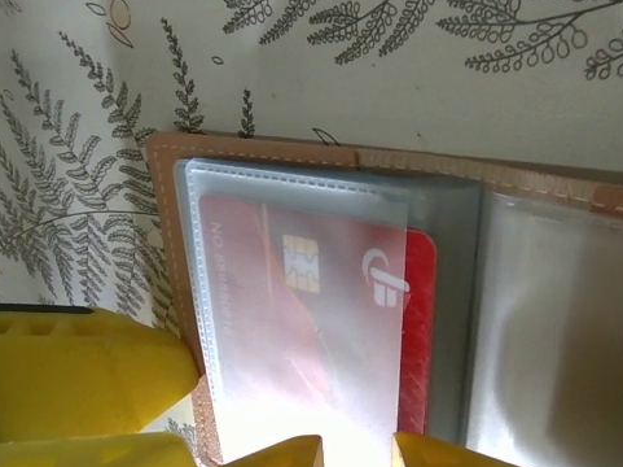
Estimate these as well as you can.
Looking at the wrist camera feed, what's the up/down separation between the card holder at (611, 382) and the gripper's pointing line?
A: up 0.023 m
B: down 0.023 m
A: up 0.023 m
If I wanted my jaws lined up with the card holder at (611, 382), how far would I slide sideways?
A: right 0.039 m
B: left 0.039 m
A: right 0.039 m
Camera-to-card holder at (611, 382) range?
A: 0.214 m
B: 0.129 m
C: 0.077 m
C: 0.077 m
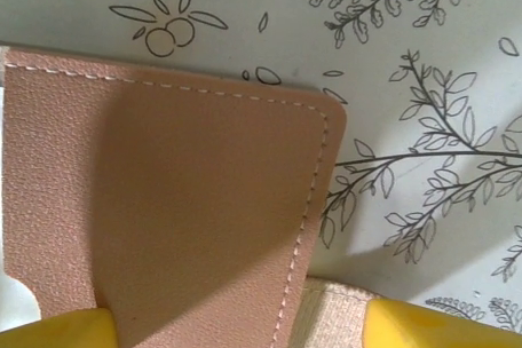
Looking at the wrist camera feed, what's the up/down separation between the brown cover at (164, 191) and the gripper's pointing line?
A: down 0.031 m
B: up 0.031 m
B: up 0.031 m
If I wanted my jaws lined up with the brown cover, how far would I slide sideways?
left 0.014 m
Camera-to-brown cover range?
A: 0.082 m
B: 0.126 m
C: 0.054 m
A: 0.082 m
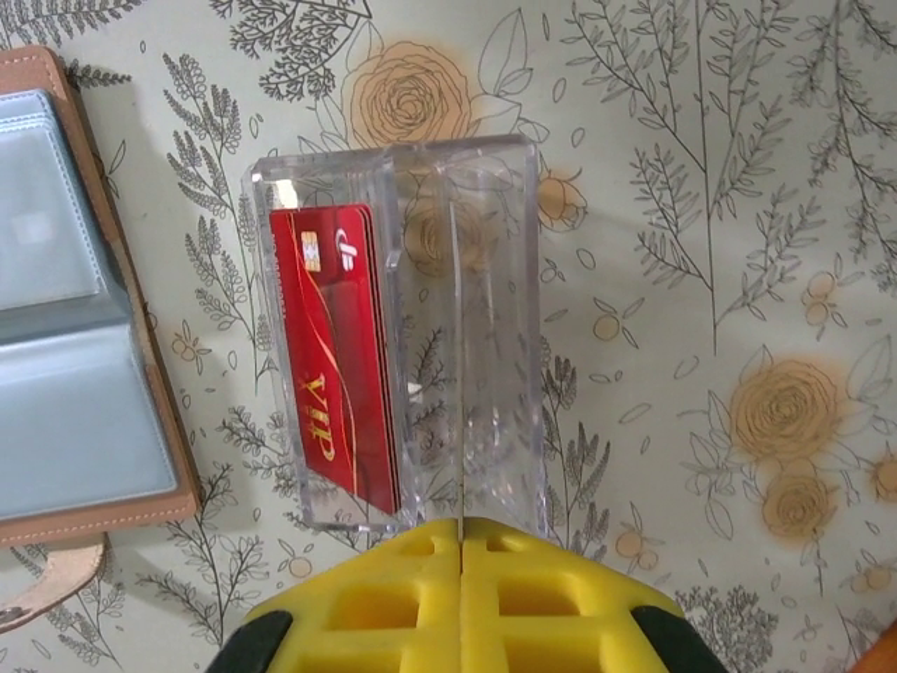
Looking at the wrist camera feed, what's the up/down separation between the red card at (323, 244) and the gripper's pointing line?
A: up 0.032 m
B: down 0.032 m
A: up 0.032 m
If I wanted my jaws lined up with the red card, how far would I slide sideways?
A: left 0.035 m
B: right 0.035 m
A: left 0.035 m
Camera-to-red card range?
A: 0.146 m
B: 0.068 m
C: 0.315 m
A: 0.146 m
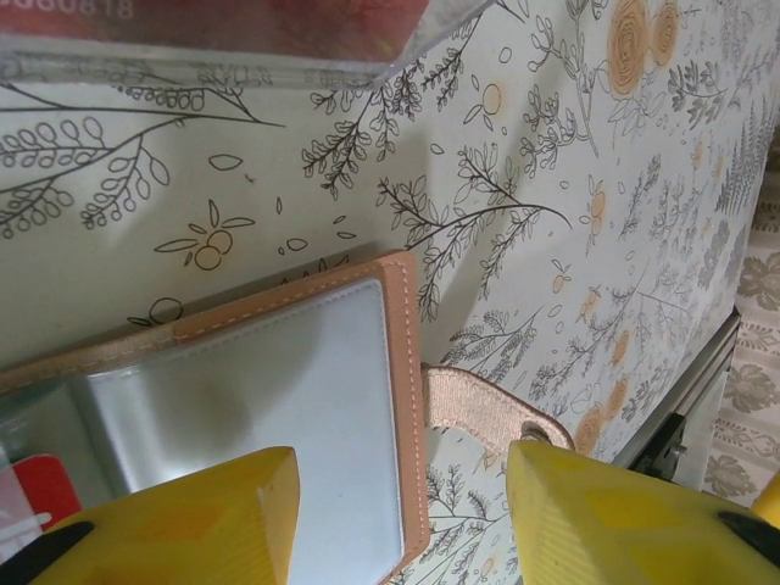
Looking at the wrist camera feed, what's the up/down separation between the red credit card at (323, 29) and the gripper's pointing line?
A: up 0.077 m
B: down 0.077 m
A: up 0.077 m
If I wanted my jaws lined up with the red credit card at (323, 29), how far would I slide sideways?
left 0.014 m
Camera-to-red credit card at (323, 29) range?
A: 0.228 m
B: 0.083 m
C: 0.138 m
B: 0.083 m
